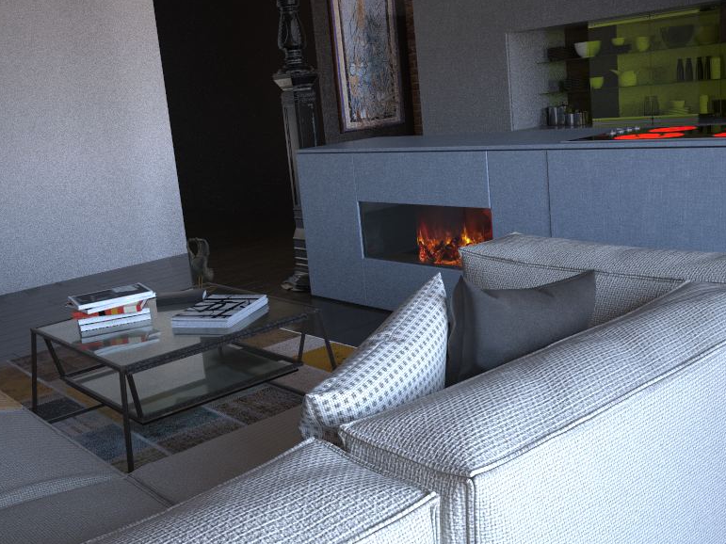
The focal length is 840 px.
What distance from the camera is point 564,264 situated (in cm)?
221

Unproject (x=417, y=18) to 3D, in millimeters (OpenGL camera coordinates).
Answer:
(444, 2068, -6800)

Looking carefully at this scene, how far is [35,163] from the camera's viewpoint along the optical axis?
573 cm

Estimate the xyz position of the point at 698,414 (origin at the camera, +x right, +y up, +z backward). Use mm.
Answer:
(546, -232, -1395)

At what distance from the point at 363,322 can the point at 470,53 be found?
3.13m

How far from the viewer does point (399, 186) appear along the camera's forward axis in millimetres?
4014

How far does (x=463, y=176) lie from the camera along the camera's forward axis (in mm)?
3692

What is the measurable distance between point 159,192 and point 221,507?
564 cm

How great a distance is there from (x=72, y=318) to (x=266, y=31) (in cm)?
539

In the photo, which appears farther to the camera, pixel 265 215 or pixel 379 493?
pixel 265 215

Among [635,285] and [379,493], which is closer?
[379,493]

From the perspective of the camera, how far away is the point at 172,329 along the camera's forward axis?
9.13 ft

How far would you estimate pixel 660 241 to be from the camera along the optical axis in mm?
3051

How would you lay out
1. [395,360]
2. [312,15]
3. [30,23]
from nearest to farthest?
[395,360] < [30,23] < [312,15]

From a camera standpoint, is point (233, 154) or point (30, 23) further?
point (233, 154)

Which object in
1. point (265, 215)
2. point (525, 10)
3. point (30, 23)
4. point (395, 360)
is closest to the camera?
point (395, 360)

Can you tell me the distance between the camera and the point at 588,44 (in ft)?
19.9

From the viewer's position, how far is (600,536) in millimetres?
1208

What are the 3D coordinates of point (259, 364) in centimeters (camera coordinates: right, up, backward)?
(-38, -34, -301)

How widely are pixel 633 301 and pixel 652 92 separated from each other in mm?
4217

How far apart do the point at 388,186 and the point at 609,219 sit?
3.99 ft

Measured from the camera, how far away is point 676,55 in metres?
5.61

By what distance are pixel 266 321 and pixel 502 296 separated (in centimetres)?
137
